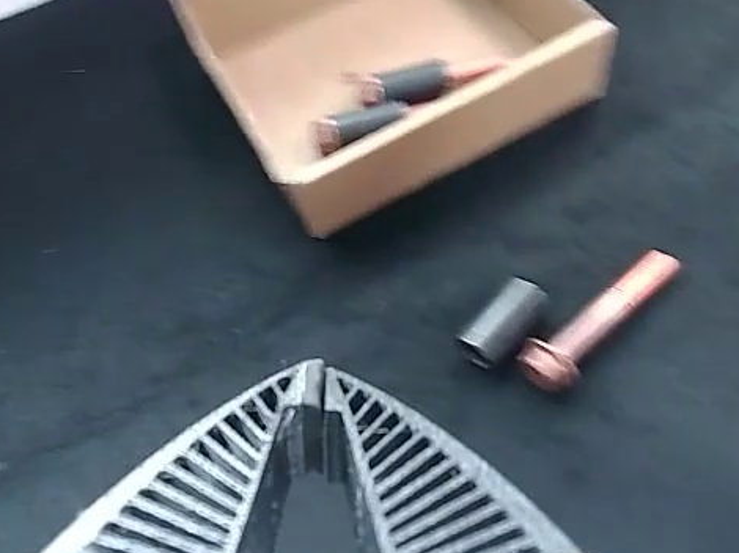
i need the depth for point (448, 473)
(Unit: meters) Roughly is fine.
0.09m.

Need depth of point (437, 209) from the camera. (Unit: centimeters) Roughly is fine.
31cm.

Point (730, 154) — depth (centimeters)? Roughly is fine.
31cm.

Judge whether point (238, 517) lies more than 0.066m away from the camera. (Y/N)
Y.

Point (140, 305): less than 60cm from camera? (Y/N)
Y.

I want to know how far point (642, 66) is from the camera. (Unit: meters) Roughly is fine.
0.35m.

